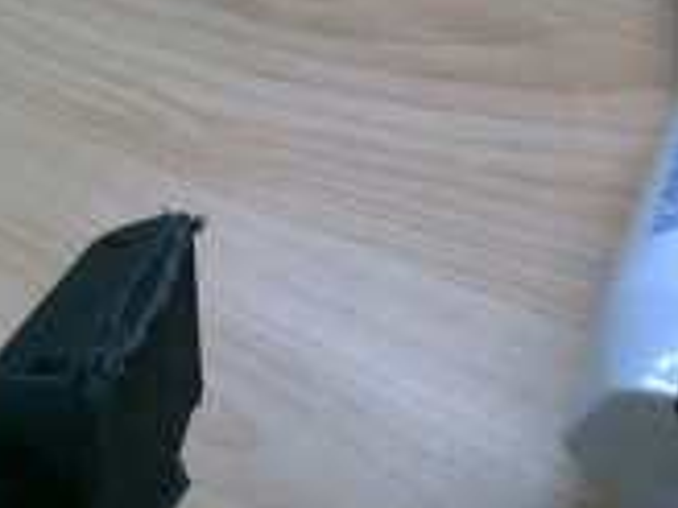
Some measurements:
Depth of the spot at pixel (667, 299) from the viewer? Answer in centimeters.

Looks like 12.7 cm.

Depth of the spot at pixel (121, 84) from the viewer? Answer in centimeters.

Looks like 23.1 cm.

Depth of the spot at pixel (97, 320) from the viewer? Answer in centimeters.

Looks like 7.7 cm.

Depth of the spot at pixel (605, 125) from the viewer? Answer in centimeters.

Looks like 20.2 cm.

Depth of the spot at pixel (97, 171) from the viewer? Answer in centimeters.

Looks like 21.2 cm.

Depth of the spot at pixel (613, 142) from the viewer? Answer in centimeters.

Looks like 19.9 cm.

